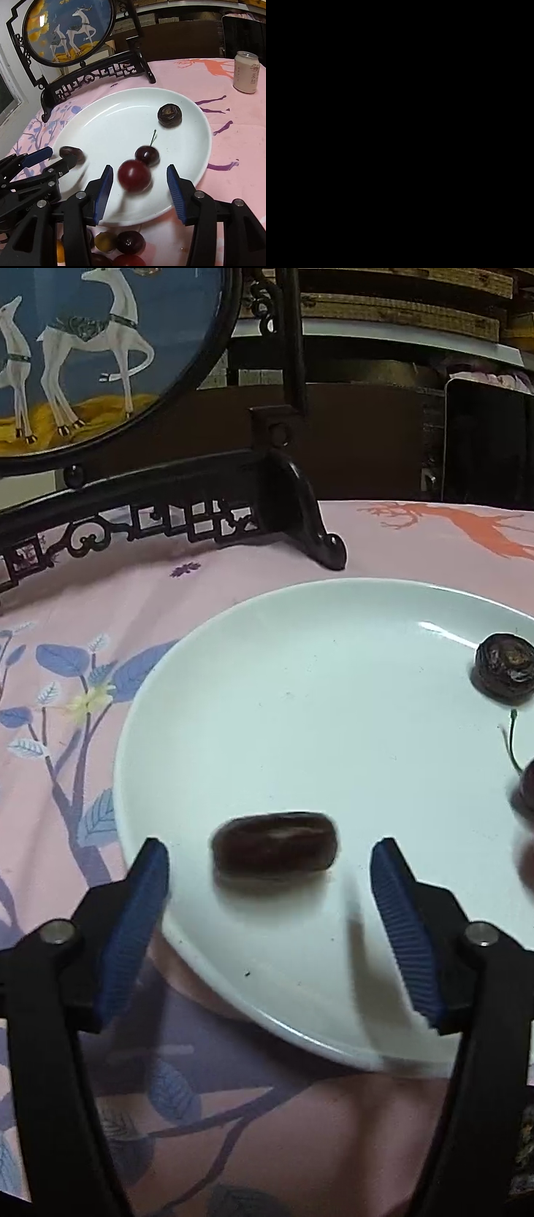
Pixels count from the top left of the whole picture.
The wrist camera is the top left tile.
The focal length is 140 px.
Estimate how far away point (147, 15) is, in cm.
78.4
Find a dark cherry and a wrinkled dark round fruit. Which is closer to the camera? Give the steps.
Dark cherry: pixel (147, 156), depth ≈ 16.7 cm
Wrinkled dark round fruit: pixel (170, 115), depth ≈ 21.2 cm
Compare the depths: 16.7 < 21.2
Closer to the camera: dark cherry
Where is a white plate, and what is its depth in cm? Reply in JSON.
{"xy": [97, 103], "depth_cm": 28.5}
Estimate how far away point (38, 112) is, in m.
0.46
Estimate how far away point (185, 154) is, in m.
0.18
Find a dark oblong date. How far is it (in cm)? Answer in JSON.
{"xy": [79, 154], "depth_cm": 20.7}
